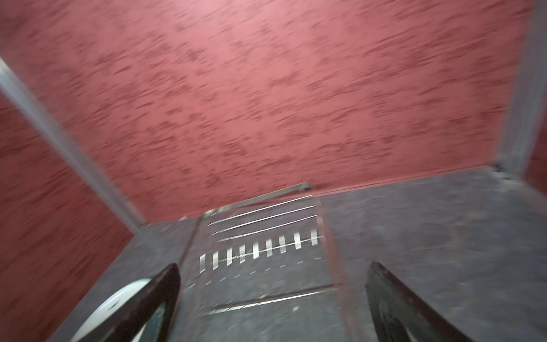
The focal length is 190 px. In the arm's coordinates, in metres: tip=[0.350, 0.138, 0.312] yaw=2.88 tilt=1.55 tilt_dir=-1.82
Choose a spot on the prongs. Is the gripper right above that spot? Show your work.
Prongs: at (260, 251)
Going straight down, the gripper lands: below the picture
Offset right in the picture ≈ -0.132 m
Offset up in the picture ≈ 0.275 m
Picture right, in the arm's axes = (cos(yaw), sin(yaw)) = (cos(2.88), sin(2.88)) = (-0.966, 0.259)
Picture up, in the arm's axes = (-sin(yaw), cos(yaw)) = (-0.259, -0.966)
Move = offset right × picture right + offset up × picture up = -0.132 × (-0.966, 0.259) + 0.275 × (-0.259, -0.966) = (0.056, -0.300) m
Goal = tip + move = (0.350, 0.138) + (0.056, -0.300) = (0.406, -0.162) m
Length of the move = √(0.056² + (-0.300)²) = 0.305 m
Lined up (within 0.02 m)? 0.305 ≥ 0.02, so no
